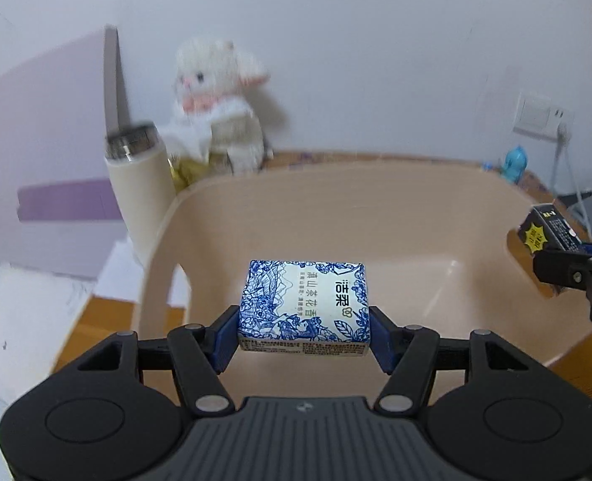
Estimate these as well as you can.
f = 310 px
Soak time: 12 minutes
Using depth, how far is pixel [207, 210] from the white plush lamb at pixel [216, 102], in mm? 255 millimetres
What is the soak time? 12 minutes
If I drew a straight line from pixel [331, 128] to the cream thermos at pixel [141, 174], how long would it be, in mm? 387 millimetres
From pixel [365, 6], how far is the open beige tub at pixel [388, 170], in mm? 367 millimetres
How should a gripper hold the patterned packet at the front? Grip it gently by its two short sides so it doesn't get crushed.
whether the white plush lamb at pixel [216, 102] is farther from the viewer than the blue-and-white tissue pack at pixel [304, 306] Yep
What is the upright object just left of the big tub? A cream bottle with a dark lid
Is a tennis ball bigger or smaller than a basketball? A tennis ball is smaller than a basketball.
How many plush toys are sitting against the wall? There is one plush toy against the wall.
